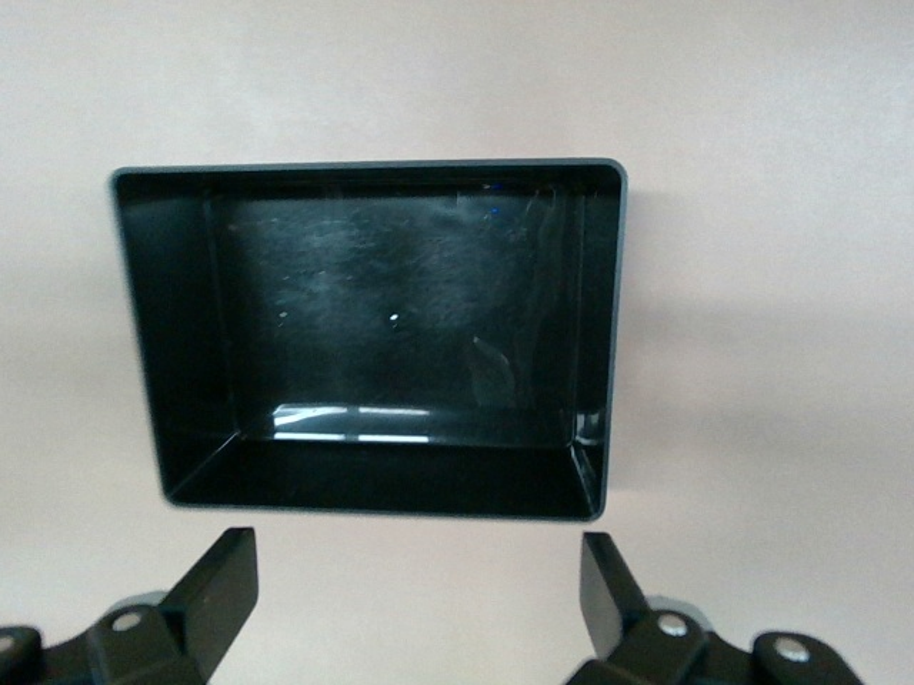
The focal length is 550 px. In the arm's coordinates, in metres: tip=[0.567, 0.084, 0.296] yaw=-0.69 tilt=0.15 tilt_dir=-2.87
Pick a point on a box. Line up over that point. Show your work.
Box: at (387, 487)
Going straight down, the gripper lands at: (474, 336)
Error right in the picture ≈ -0.058 m
Error up in the picture ≈ -0.096 m
Picture right, in the arm's axes = (cos(yaw), sin(yaw)) = (cos(-0.69), sin(-0.69)) = (0.771, -0.637)
Picture up, in the arm's axes = (-sin(yaw), cos(yaw)) = (0.637, 0.771)
Move = error right × picture right + error up × picture up = -0.058 × (0.771, -0.637) + (-0.096) × (0.637, 0.771) = (-0.106, -0.037) m
Goal = tip + move = (0.567, 0.084) + (-0.106, -0.037) = (0.461, 0.047) m
Length of the move = √((-0.106)² + (-0.037)²) = 0.112 m
Lined up already (within 0.02 m)? 0.112 ≥ 0.02, so no
